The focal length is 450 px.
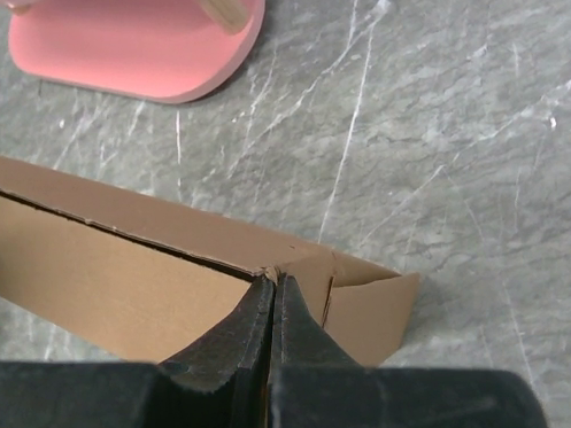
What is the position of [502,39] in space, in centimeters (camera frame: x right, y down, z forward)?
(17.5, -14.1, 36.4)

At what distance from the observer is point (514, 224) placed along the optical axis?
32.8cm

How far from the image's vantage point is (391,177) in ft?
1.235

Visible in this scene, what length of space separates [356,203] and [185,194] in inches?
7.19

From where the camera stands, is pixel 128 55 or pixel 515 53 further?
pixel 128 55

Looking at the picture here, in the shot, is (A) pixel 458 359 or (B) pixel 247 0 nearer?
(A) pixel 458 359

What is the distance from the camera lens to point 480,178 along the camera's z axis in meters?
0.346

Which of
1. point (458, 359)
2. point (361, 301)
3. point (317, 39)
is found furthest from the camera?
point (317, 39)

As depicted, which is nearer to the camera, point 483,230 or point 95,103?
point 483,230

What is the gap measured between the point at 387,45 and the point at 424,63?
4.0 centimetres

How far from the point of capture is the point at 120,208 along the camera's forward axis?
0.239 meters

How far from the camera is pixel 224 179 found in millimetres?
447

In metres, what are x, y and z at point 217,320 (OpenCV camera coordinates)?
(-0.030, 0.048, 0.200)

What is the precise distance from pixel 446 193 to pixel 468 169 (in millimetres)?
25

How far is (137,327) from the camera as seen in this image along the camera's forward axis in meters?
0.221

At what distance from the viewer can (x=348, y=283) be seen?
0.205 meters

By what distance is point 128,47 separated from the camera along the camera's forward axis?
51.1 centimetres

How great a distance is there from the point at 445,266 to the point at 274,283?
24.1cm

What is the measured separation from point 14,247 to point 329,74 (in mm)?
297

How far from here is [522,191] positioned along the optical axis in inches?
13.04

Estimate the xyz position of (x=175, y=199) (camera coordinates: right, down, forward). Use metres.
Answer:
(-0.114, -0.015, 0.470)

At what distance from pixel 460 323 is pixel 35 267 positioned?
0.939ft

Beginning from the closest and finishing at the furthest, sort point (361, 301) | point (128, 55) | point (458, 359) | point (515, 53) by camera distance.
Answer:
point (361, 301)
point (458, 359)
point (515, 53)
point (128, 55)
